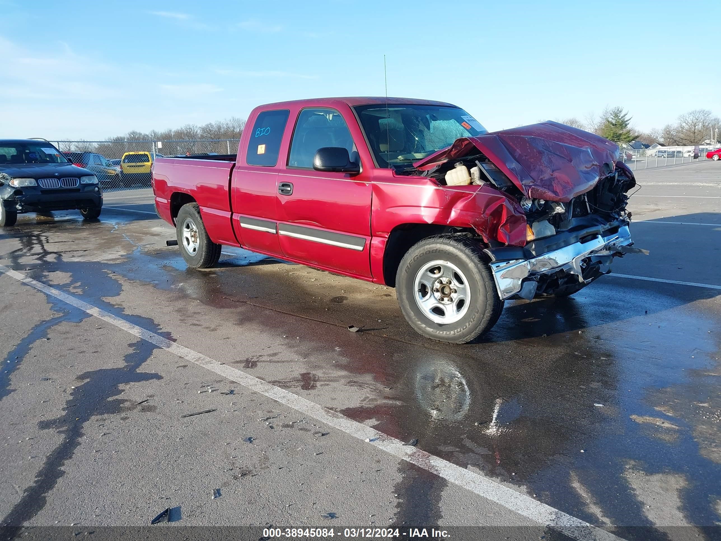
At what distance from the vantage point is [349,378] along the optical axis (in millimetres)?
4035

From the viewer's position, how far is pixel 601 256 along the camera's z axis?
16.5 feet

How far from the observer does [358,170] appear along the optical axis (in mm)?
5004

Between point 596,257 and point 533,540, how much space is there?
3.17 m

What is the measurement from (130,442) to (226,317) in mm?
2410

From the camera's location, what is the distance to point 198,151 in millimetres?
27125

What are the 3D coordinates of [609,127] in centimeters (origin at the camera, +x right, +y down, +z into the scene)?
(2696, -1552, 6412)

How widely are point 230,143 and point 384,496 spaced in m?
26.7

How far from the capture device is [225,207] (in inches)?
262

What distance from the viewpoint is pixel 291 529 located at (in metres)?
2.45

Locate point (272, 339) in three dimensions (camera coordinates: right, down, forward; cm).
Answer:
(-72, 57, 487)

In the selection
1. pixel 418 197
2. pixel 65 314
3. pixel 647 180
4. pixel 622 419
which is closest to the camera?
pixel 622 419

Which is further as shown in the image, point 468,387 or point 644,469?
point 468,387

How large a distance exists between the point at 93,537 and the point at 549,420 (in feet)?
7.80

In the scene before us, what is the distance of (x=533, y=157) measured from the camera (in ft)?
14.7

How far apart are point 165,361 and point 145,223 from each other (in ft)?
29.6

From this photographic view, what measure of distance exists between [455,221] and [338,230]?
4.23 ft

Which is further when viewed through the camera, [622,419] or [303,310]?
[303,310]

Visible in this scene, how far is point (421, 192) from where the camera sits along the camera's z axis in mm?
4516

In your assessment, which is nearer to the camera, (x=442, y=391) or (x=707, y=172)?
(x=442, y=391)

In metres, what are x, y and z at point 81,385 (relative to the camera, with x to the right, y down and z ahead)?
(-1.88, 0.77, 3.99)

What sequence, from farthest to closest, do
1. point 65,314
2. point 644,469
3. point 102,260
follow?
point 102,260, point 65,314, point 644,469

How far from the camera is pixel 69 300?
6.17 meters
